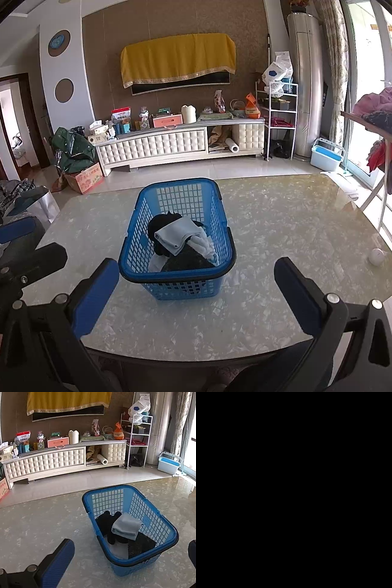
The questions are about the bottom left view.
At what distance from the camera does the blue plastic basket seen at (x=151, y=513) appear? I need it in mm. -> 352 mm
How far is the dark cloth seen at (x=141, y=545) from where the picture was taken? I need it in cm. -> 29.2 cm
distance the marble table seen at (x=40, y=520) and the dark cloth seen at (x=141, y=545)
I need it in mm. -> 396 mm
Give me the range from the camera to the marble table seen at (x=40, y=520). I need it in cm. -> 49.8 cm
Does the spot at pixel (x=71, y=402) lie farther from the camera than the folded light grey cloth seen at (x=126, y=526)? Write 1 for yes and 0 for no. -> 1
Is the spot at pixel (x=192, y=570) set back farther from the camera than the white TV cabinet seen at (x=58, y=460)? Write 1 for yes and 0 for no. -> 0
